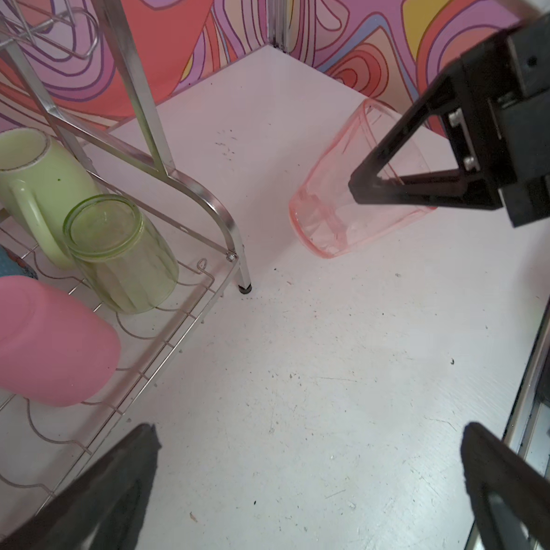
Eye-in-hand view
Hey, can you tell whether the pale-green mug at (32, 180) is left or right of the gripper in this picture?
left
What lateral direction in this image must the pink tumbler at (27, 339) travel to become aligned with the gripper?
right
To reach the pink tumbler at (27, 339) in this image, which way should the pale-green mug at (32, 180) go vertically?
down
